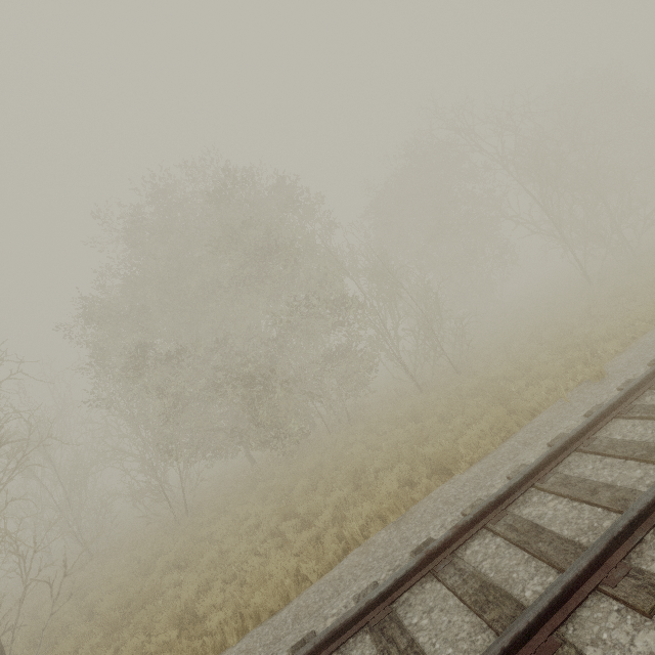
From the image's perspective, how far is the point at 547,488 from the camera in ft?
15.0

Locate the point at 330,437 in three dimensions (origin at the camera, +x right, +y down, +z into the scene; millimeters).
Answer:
(120, 5176, 15406)

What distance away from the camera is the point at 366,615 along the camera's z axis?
13.1 feet

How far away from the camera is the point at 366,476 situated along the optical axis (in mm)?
9781

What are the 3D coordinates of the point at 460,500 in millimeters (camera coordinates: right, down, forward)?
(2286, 2992, 5648)

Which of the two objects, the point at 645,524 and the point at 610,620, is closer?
the point at 610,620

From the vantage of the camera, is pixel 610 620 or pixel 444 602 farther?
pixel 444 602

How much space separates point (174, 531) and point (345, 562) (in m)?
11.6

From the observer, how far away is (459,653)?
3.13m

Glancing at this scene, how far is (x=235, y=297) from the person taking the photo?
52.6 ft

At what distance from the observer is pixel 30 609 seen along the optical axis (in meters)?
13.3

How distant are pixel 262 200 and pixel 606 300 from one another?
1728 cm

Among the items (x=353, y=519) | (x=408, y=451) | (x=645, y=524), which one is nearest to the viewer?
(x=645, y=524)

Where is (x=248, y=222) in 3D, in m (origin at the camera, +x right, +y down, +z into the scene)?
(-3.35, -4.43, 13.84)

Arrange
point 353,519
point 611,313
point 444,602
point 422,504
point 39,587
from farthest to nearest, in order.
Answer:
point 39,587, point 611,313, point 353,519, point 422,504, point 444,602

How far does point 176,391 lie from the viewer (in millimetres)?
14367

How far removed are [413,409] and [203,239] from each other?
1305 cm

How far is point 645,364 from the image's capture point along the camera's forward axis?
658 centimetres

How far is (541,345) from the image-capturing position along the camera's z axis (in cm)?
1388

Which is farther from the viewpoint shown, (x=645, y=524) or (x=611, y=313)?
(x=611, y=313)

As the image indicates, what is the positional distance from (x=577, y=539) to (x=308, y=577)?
495 centimetres
